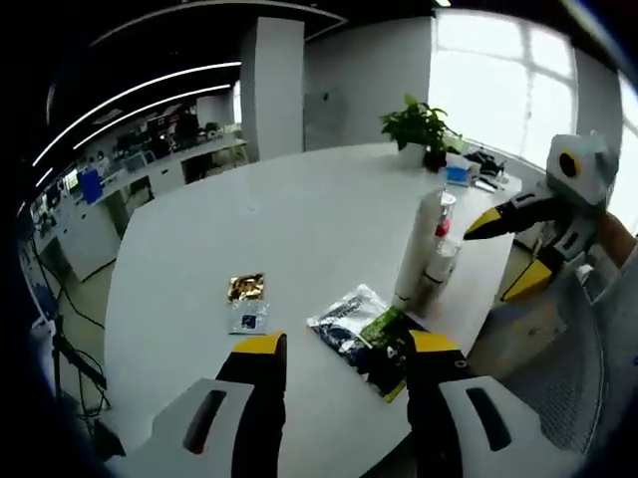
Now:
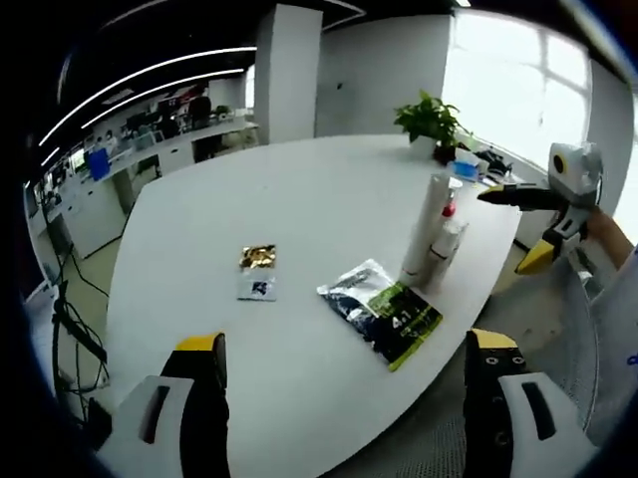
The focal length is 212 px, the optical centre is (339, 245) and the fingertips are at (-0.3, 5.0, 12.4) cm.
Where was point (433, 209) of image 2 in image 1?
[425, 231]
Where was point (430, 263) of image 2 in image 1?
[424, 287]
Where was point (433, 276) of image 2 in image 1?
[428, 299]
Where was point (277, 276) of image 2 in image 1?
[266, 307]
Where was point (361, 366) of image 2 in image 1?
[355, 400]
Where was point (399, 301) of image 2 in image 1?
[393, 329]
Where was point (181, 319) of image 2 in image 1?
[176, 354]
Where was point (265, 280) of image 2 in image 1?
[254, 313]
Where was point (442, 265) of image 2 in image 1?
[437, 288]
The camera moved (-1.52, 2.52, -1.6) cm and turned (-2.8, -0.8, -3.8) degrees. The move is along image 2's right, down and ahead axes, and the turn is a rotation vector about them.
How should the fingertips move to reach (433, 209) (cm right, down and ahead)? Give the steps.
Match in image 1: (425, 231)
Lens distortion: too large to triangulate
Depth by eye ≈ 23.0 cm
Right of the camera ≈ 11.0 cm
Down from the camera ≈ -4.2 cm
From the fingertips = (right, down, depth) − fingertips = (11.0, -4.2, 23.0) − (-0.3, 5.0, 12.4) = (11.3, -9.2, 10.6) cm
Between the fingers? no
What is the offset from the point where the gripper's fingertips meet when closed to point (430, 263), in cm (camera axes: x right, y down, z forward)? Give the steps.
Match in image 1: (424, 287)
Lens distortion: too large to triangulate
Depth by eye ≈ 27.4 cm
Right of the camera ≈ 12.5 cm
Down from the camera ≈ 2.5 cm
From the fingertips = (right, down, depth) − fingertips = (12.5, 2.5, 27.4) − (-0.3, 5.0, 12.4) = (12.8, -2.5, 15.0) cm
Between the fingers? no
